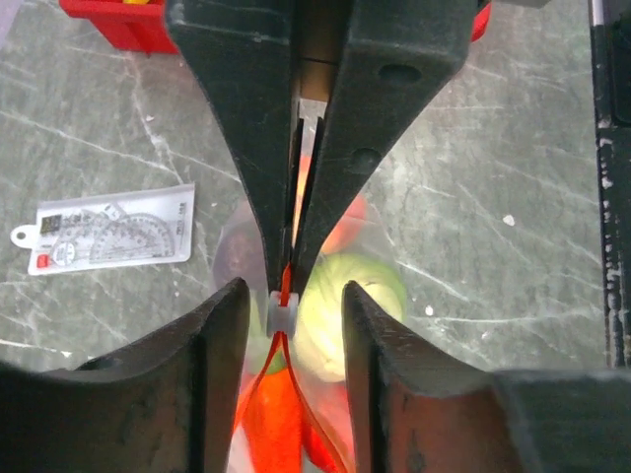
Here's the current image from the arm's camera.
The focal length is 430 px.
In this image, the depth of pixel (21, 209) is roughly 45.5 cm.
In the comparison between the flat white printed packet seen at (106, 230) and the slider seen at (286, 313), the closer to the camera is the slider.
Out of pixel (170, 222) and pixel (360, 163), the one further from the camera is pixel (170, 222).
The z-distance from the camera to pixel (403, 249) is 37.5 cm.
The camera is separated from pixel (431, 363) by 7.8 cm.
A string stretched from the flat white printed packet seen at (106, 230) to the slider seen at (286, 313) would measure 35.2 cm.
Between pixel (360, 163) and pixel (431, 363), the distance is 5.4 cm.
